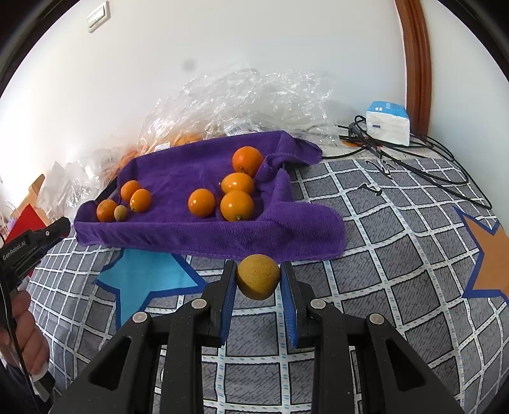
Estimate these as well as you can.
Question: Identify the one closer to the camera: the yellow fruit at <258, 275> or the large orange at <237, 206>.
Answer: The yellow fruit is the nearer one.

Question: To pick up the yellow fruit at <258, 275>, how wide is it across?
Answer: About 1.0 inches.

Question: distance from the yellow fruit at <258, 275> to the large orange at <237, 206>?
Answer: It comes to 3.6 inches.

